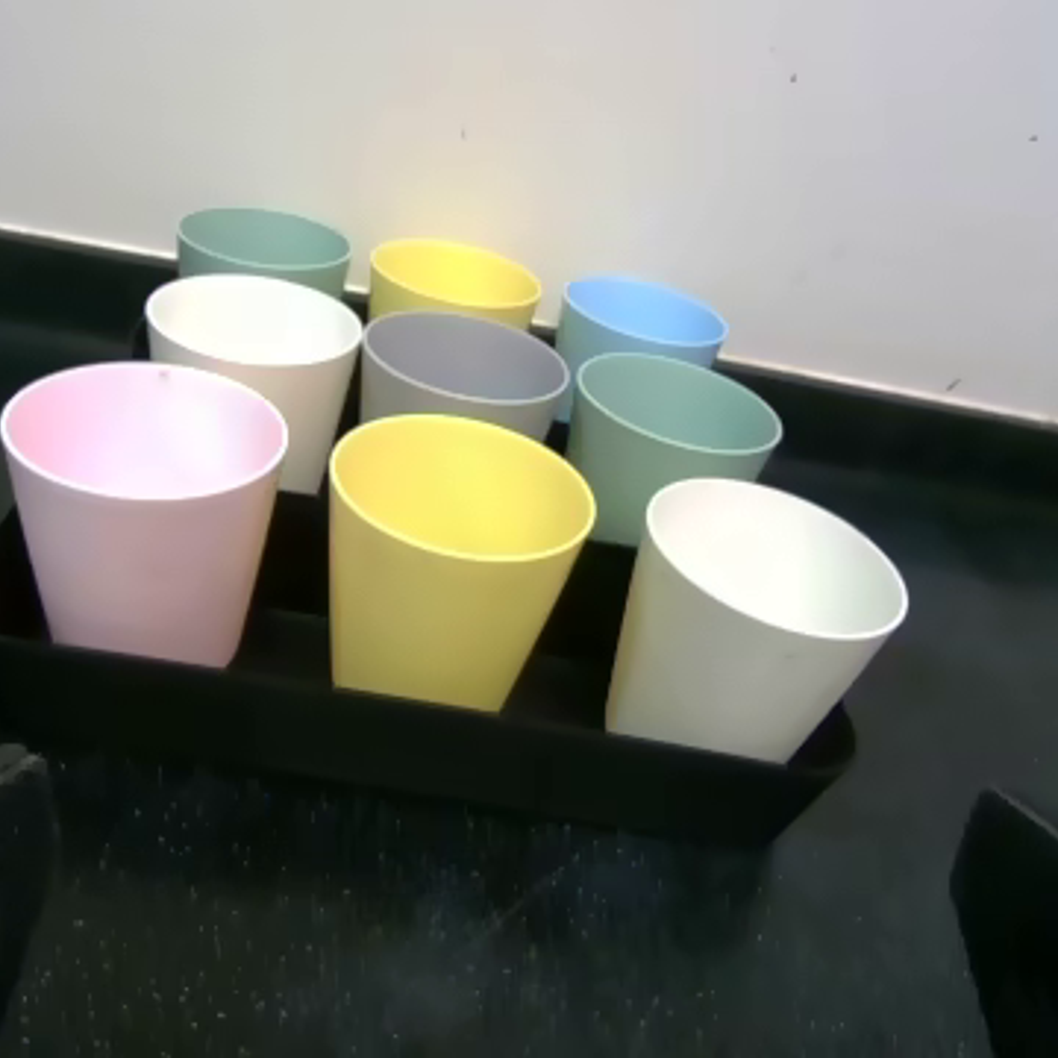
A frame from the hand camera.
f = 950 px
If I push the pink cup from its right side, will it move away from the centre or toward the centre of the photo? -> away from the centre
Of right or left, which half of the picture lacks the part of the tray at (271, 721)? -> right
